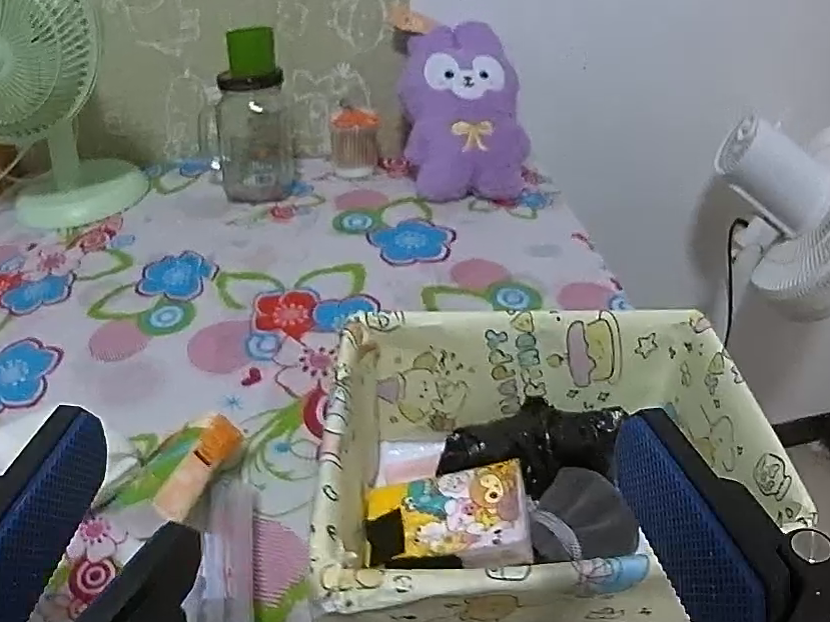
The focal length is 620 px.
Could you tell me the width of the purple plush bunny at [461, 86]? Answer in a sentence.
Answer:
The real width of the purple plush bunny at [461, 86] is roughly 11.9 cm.
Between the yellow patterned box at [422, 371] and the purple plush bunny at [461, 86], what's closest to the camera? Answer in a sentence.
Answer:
Weighing the yellow patterned box at [422, 371] against the purple plush bunny at [461, 86] for camera distance, the nearer is the yellow patterned box.
